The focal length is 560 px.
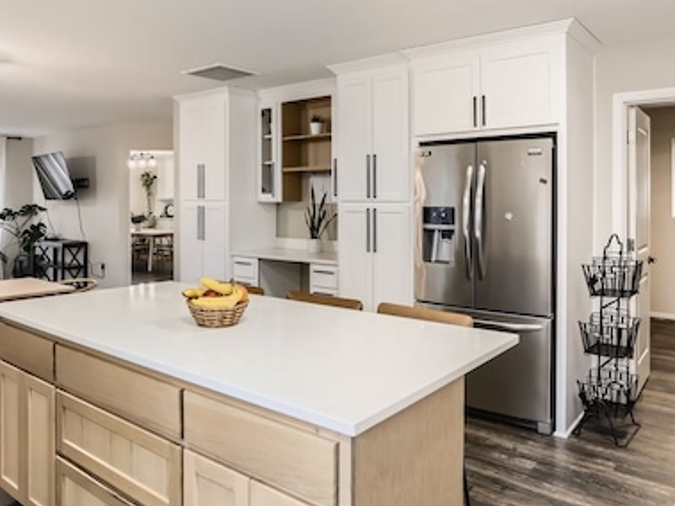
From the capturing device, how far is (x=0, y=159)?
8732 millimetres

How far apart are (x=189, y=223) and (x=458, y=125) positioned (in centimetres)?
286

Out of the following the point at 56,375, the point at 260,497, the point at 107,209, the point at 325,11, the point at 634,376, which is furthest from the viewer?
the point at 107,209

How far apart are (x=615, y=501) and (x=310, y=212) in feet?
10.8

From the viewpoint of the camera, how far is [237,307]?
7.05 feet

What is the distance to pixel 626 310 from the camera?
3831mm

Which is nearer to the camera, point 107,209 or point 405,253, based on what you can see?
point 405,253

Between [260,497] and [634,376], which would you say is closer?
[260,497]

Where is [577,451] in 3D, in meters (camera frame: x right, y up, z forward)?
(1.34, -1.09, 3.27)

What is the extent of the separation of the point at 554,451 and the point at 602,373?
91 centimetres

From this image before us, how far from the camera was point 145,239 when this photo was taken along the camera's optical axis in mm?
10543

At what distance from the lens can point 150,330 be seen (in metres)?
2.11

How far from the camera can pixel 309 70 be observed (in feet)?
14.2

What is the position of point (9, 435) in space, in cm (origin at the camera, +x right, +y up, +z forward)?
(-141, -78, 244)

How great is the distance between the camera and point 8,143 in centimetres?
891

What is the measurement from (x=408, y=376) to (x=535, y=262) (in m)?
2.12

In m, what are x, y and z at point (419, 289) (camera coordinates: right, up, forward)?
(0.56, -0.24, 3.92)

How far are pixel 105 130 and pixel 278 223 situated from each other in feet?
12.6

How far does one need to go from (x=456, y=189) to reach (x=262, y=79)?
78.3 inches

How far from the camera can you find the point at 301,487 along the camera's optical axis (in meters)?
1.41

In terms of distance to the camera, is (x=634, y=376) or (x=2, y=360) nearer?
(x=2, y=360)

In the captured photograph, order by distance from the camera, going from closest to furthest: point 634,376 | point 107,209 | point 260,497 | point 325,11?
1. point 260,497
2. point 325,11
3. point 634,376
4. point 107,209

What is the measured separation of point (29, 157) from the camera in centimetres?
915
